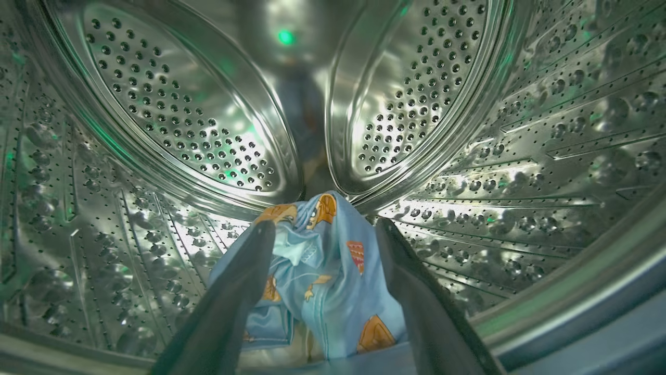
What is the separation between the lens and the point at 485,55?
0.298 m

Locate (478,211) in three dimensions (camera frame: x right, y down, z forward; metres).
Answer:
(0.162, 0.032, 0.283)

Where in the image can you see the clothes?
(333,280)

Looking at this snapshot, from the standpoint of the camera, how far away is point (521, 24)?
265 mm

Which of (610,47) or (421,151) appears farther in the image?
(421,151)

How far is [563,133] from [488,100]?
4.07 inches

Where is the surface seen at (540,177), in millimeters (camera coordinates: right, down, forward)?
(197, -4, 236)

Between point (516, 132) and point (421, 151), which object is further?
point (421, 151)

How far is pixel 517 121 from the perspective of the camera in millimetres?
274

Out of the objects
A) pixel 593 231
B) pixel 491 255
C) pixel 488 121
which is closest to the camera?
pixel 593 231

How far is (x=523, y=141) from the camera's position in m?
0.263

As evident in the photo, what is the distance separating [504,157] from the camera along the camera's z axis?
0.917 ft

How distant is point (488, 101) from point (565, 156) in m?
0.120

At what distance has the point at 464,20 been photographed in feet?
0.946

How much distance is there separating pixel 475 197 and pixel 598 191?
0.370ft

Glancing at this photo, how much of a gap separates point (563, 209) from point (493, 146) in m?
0.108

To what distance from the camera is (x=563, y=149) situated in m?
0.222

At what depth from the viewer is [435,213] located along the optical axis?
323mm
